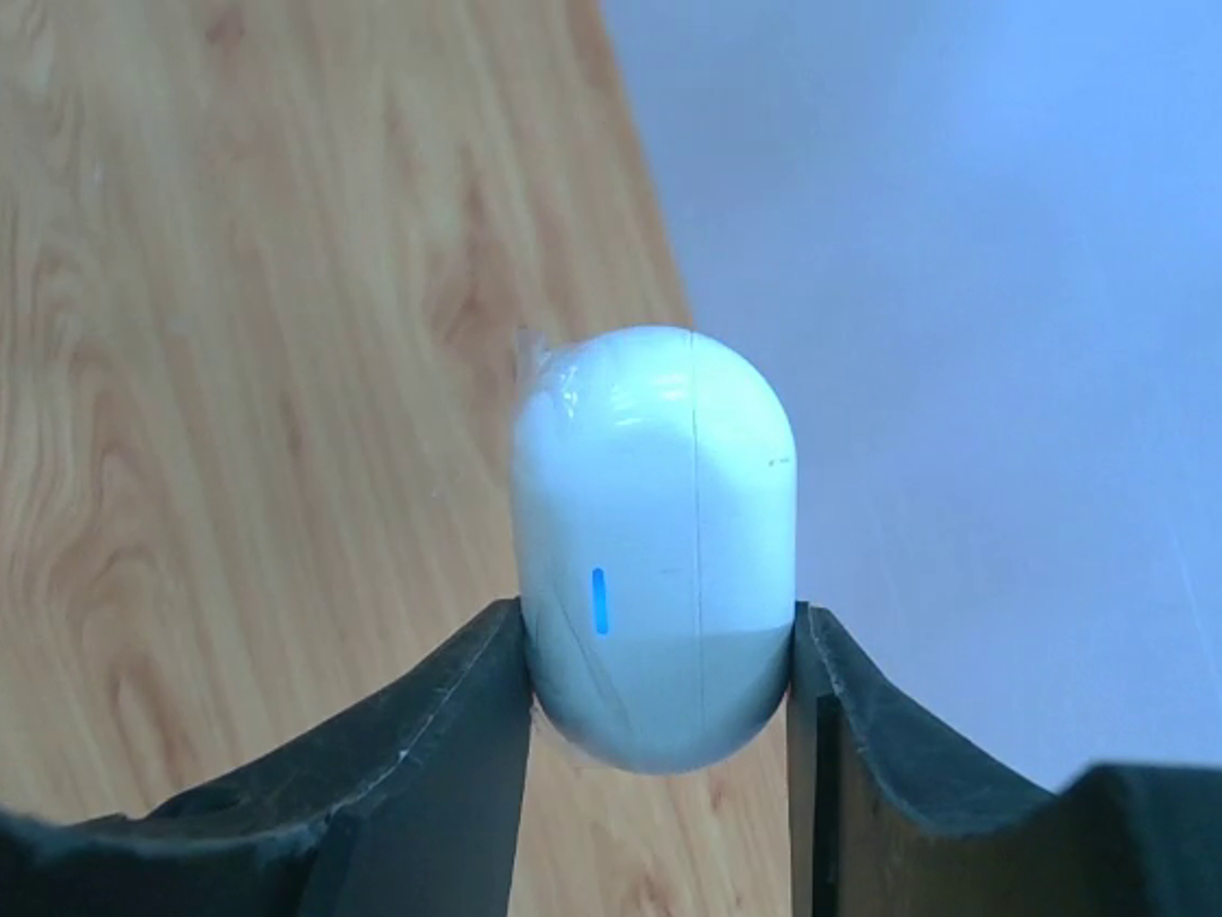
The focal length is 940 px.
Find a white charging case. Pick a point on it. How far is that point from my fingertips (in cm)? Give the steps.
Where the fingertips would meet: at (646, 631), depth: about 14.9 cm
White charging case: at (650, 425), depth: about 11.7 cm
Forward = object depth - fingertip depth = 11.7 - 14.9 = -3.2 cm
Right of the fingertips: about 0.2 cm
Down from the fingertips: about -2.9 cm
Straight-line distance = sqrt(forward^2 + right^2 + down^2) = sqrt((-3.2)^2 + 0.2^2 + (-2.9)^2) = 4.3 cm
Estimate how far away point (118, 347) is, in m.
0.357
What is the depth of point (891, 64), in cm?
45.8
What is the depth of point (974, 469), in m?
0.469
